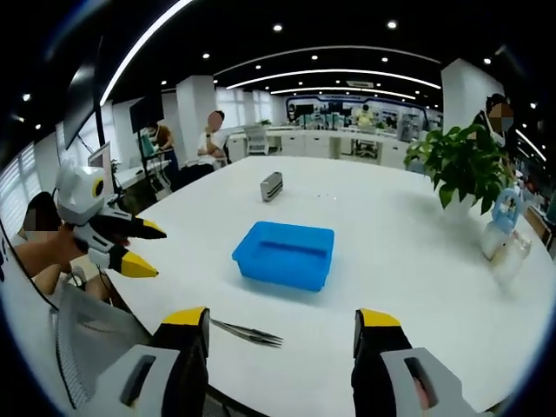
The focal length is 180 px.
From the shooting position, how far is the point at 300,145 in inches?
99.24

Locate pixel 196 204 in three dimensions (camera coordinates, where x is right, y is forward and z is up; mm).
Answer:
(-314, 638, 61)

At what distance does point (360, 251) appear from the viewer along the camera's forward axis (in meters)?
0.367

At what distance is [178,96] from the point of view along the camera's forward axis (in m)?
2.806

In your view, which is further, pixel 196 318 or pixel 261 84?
pixel 261 84

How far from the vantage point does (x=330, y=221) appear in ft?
1.563

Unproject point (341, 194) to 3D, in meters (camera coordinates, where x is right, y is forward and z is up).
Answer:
(0.213, 0.613, 0.093)

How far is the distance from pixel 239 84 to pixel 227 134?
134.47 inches

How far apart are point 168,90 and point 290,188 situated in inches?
183.24

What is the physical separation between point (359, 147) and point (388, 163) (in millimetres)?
2337

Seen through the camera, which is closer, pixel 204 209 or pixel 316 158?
pixel 204 209

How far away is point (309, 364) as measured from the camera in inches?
7.39

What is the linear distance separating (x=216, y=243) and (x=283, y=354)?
1.003ft

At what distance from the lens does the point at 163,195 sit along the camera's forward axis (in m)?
2.081

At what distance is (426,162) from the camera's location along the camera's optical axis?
41.7 centimetres

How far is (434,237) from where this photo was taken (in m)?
0.364

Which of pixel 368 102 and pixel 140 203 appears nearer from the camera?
pixel 140 203
